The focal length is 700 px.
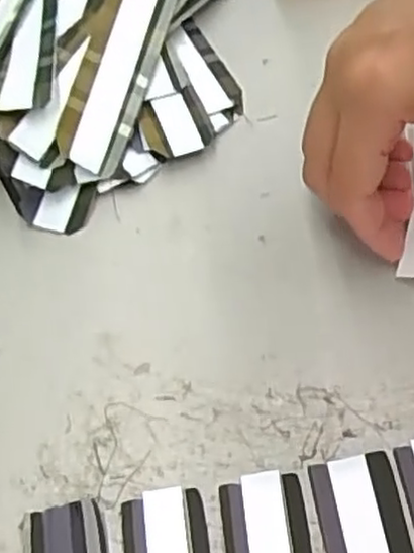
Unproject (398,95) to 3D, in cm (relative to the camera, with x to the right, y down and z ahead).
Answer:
(6.7, -6.2, 24.9)

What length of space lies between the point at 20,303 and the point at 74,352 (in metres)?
0.037

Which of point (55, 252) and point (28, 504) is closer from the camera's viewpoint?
point (28, 504)

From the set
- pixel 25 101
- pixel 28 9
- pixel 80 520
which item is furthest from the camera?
pixel 28 9

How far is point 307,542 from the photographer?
251 millimetres

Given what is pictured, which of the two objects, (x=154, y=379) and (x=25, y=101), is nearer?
(x=154, y=379)

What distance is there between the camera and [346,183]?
27.4 centimetres

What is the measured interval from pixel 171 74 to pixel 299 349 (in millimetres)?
157

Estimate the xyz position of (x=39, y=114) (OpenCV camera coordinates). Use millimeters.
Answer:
(-71, -69, 329)

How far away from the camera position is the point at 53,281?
32.7 centimetres

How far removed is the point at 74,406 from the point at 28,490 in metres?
0.037

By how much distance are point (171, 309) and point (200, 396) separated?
0.141 feet

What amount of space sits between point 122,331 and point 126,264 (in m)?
0.035

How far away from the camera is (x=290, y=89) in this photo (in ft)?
1.181

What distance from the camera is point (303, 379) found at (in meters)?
0.284

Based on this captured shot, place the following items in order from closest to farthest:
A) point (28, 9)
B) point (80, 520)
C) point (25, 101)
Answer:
point (80, 520), point (25, 101), point (28, 9)

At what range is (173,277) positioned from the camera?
1.048ft

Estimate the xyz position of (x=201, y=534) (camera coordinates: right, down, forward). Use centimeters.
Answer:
(-0.2, 9.7, 25.8)

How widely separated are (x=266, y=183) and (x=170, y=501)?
0.154 meters

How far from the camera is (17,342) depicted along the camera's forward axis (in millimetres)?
313

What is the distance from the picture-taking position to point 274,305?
11.95 inches

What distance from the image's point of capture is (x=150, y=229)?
0.334m
